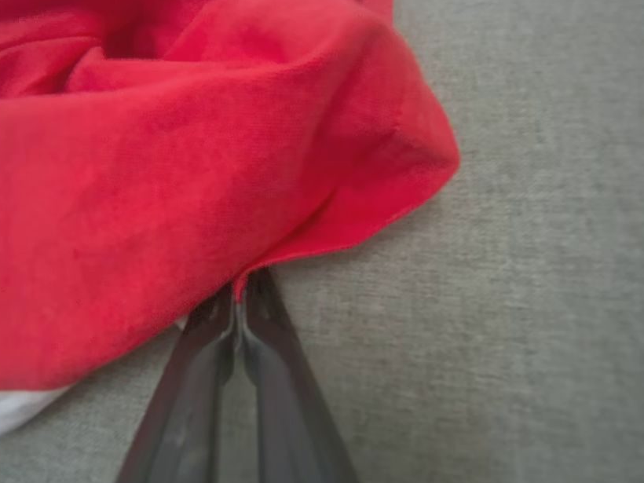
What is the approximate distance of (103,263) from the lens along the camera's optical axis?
3.01 inches

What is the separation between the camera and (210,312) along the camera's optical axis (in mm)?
83

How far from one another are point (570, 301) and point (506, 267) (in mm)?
13

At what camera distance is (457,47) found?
5.48 inches

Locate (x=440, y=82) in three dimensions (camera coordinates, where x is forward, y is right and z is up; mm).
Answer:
(129, 36, 49)

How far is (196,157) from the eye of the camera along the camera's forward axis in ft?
0.25

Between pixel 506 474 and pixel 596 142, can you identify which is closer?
pixel 506 474

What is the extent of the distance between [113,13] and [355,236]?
0.11 metres

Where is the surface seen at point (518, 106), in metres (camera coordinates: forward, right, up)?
(0.120, 0.055, 0.038)

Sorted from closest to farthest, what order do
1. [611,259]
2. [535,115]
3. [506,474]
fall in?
1. [506,474]
2. [611,259]
3. [535,115]

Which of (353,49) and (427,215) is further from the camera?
(427,215)

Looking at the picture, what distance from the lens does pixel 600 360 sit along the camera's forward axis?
0.08 m

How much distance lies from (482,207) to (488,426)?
5.1 cm

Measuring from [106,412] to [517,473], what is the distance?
84 mm

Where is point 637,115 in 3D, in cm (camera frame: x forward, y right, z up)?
(11.4, 8.2, 3.3)

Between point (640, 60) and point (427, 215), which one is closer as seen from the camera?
point (427, 215)

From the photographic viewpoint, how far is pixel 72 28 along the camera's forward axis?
0.11 m

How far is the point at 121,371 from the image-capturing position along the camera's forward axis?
0.09m

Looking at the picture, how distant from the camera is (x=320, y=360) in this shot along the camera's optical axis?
3.28 inches

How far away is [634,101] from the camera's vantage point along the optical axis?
4.62 inches

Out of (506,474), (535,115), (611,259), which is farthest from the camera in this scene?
(535,115)

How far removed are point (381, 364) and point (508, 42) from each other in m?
0.12
